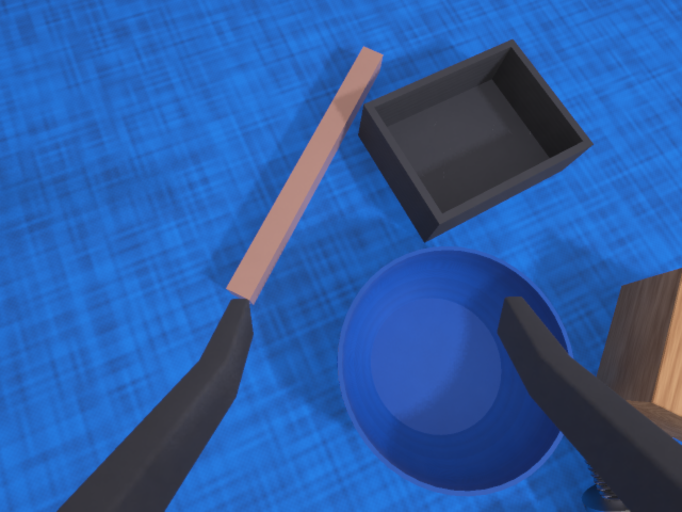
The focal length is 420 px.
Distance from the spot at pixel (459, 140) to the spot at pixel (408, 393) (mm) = 166
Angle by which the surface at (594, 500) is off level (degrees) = 89
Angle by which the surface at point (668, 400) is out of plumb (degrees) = 90
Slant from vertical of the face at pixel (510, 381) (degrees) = 49
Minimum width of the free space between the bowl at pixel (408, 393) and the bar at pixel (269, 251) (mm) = 54
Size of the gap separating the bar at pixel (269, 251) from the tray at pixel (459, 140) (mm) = 8
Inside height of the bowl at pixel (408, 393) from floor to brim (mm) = 37
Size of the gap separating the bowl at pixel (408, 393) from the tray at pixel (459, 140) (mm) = 15
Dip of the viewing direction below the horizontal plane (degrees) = 74
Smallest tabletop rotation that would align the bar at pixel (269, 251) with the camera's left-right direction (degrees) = 65
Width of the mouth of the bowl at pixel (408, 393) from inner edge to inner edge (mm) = 112
